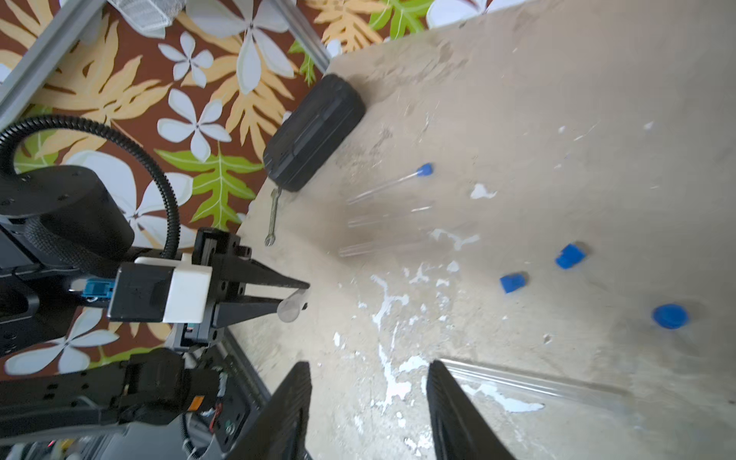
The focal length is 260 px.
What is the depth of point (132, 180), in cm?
55.1
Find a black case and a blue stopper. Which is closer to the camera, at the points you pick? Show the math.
Black case: pixel (331, 110), depth ≈ 50.7 cm
Blue stopper: pixel (671, 317), depth ≈ 19.3 cm
Comparison: 19.3 < 50.7
Closer: blue stopper
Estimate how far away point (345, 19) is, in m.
0.639
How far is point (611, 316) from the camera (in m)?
0.222
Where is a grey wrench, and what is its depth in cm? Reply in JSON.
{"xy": [269, 243], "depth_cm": 56.7}
